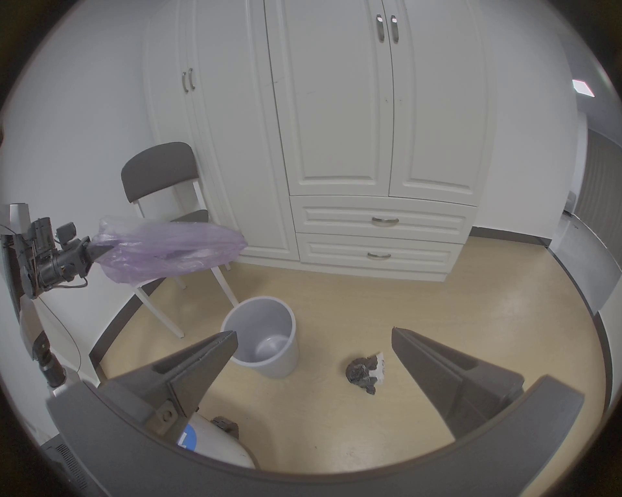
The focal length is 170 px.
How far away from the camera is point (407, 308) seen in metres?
0.680

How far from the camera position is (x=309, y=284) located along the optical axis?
2.869ft

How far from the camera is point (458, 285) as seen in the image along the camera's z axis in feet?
2.387

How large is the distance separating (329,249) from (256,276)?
18.37 inches

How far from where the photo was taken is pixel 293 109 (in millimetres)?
477

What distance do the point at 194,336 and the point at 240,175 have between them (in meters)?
0.783

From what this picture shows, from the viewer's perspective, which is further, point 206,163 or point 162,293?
point 162,293

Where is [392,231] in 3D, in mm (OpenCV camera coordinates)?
(344, -76, 667)

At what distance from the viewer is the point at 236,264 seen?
1.064m

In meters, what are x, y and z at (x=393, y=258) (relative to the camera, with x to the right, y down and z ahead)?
(0.390, 0.043, 0.747)

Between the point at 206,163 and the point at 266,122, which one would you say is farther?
the point at 206,163

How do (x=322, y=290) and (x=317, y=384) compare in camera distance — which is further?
(x=322, y=290)

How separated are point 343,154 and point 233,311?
25.44 inches

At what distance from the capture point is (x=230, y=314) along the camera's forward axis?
480 millimetres

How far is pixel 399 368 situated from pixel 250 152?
100.8 centimetres

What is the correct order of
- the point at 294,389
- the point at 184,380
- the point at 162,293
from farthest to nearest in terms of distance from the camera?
1. the point at 162,293
2. the point at 294,389
3. the point at 184,380

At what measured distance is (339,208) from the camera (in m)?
0.670

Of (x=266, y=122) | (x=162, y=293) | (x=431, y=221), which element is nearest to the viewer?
(x=266, y=122)

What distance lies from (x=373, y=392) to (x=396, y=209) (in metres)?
0.643

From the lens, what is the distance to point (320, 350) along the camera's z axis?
58.5 centimetres

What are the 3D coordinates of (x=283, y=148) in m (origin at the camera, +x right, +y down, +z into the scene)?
(-0.102, -0.381, 0.571)

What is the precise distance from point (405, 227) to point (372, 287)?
1.117 feet

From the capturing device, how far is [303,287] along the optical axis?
859 mm
